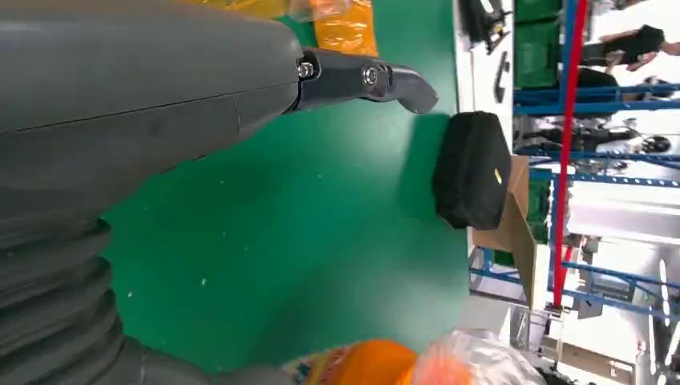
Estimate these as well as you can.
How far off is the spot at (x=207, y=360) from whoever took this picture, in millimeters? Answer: 328 millimeters
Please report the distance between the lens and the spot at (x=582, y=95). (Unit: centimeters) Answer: 244.4 centimeters
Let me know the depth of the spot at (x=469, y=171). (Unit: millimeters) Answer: 700 millimeters
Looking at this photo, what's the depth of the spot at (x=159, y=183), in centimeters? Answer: 28.4 centimeters
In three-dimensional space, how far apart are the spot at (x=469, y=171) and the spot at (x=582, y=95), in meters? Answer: 2.370 meters
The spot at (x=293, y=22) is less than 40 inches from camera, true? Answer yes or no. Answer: yes
